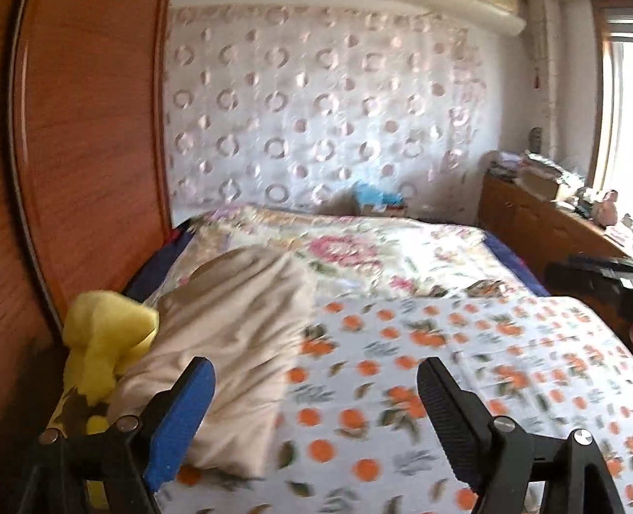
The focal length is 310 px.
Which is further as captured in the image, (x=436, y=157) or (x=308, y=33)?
(x=436, y=157)

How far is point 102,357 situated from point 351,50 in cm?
204.2

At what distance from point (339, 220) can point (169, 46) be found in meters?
1.658

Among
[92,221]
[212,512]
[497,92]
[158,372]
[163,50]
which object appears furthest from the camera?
[497,92]

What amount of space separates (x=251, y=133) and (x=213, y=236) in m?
1.035

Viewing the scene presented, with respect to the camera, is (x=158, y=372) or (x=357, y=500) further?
(x=158, y=372)

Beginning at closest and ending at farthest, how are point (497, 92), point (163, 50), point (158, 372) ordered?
point (158, 372) → point (163, 50) → point (497, 92)

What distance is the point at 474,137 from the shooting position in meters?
1.918

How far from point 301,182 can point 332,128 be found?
419 millimetres

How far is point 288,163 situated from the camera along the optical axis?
194.1cm

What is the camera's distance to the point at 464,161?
6.526 feet

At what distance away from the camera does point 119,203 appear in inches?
29.56

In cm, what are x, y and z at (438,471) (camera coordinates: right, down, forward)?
(9.3, 15.9, 17.4)

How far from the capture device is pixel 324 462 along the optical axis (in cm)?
18.5

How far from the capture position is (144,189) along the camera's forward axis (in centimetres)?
89.6

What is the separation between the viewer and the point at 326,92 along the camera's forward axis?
69.44 inches

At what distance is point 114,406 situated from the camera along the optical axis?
0.173 m

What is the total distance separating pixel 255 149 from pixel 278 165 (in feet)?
0.607

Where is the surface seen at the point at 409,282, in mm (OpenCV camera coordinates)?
(298, 78, 947)

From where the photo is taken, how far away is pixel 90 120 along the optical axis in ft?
1.802

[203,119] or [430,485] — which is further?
[203,119]

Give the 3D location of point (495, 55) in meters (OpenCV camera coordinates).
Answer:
(1.326, -1.552, 1.625)

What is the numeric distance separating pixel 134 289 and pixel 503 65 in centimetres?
264.0
